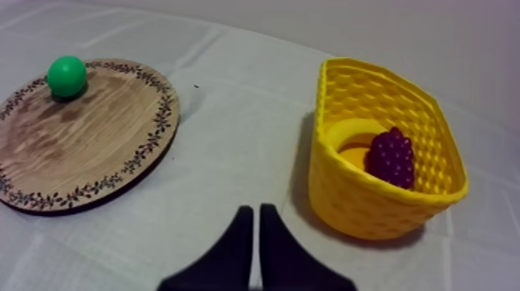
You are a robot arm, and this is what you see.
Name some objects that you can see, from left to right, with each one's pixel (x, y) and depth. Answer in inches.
- round wooden board: [55, 156], 11.9 in
- green ball: [66, 75], 13.7 in
- yellow plastic basket: [354, 203], 10.4 in
- yellow banana: [357, 131], 15.6 in
- purple grape bunch: [390, 157], 13.9 in

